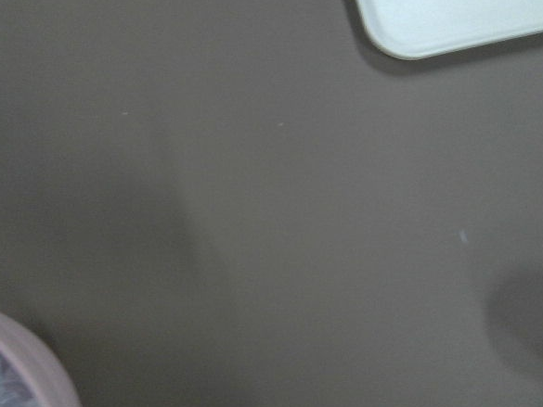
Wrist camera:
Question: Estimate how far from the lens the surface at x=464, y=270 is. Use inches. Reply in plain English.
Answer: Along the camera's viewing axis, the surface at x=464, y=270 is 12 in out.

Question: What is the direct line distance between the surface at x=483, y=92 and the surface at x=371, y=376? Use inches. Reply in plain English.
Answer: Between the surface at x=483, y=92 and the surface at x=371, y=376, the distance is 9 in.

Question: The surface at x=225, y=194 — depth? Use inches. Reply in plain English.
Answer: The depth of the surface at x=225, y=194 is 12 in.

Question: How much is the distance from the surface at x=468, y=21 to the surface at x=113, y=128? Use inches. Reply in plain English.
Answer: In the real scene, the surface at x=468, y=21 and the surface at x=113, y=128 are separated by 11 in, point to point.

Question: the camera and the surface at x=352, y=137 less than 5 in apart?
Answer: no

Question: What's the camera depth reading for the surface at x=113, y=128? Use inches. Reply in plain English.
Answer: The surface at x=113, y=128 has a depth from the camera of 12 in.

